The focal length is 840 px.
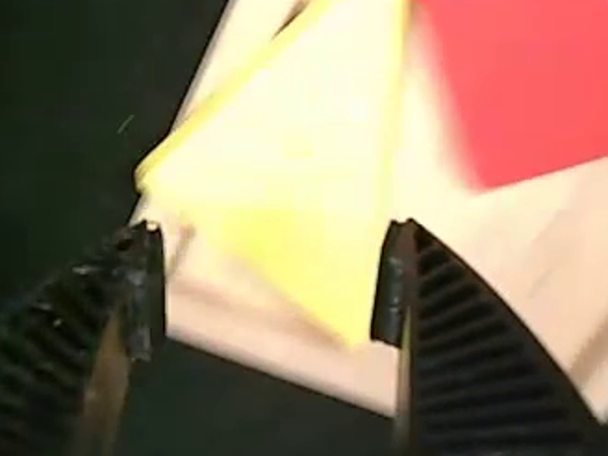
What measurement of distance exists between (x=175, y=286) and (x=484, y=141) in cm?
7.7

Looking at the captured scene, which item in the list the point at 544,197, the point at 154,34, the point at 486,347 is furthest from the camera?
the point at 544,197

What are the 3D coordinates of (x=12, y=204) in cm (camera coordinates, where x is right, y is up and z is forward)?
(-6.4, 0.5, 18.2)

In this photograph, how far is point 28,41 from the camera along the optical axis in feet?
0.534

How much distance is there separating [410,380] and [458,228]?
103 mm

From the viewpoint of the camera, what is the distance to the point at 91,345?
0.336ft

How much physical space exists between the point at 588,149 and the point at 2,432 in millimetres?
139

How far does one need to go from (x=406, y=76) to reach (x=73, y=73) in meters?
0.069

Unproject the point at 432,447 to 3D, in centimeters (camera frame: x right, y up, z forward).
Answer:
(1.3, -2.2, 9.0)

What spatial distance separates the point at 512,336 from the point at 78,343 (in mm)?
52

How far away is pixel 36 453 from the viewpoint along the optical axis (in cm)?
8.7

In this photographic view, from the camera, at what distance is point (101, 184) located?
18.2 cm

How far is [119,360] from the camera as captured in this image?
0.113 m

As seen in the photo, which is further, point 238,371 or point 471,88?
point 238,371

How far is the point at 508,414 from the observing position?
3.74 inches

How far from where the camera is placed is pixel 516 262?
20.4 cm

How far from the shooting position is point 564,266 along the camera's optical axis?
20.5 cm

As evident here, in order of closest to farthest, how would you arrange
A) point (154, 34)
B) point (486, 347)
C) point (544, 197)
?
point (486, 347)
point (154, 34)
point (544, 197)

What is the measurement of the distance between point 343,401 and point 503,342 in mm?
121

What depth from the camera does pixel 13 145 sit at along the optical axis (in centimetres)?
17.4

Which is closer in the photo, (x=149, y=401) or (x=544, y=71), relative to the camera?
(x=544, y=71)

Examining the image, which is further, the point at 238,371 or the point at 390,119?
the point at 238,371

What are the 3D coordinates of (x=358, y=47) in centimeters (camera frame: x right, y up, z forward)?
(1.1, 3.5, 16.2)
